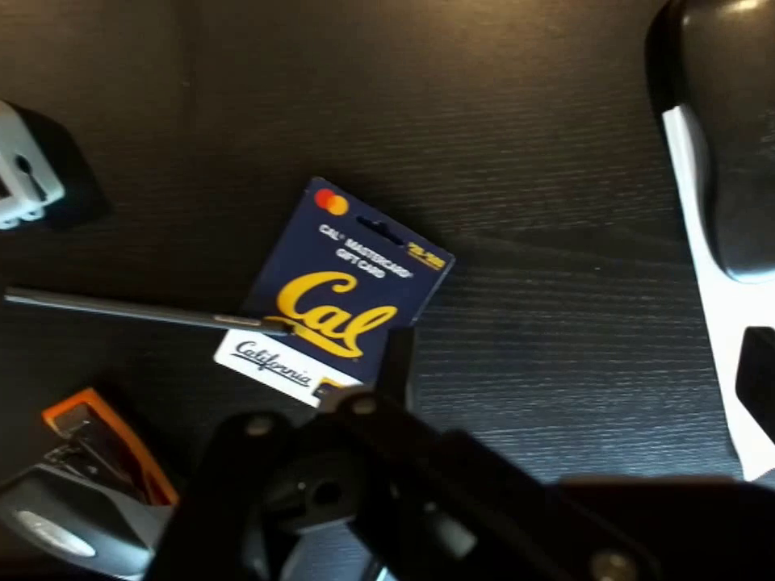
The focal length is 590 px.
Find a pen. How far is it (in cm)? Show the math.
Position in the image: (17, 295)
Opposite edges: (5, 293), (292, 330)
Span in pixels = sqrt((292 - 5)**2 + (330 - 293)**2) = 289 px
True span ~ 16.1 cm
Distance = focal length * true span / span in pixels = 590 * 16.1 / 289 = 32.9 cm
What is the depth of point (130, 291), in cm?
34.7
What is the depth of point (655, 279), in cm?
38.0
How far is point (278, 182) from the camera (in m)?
0.332
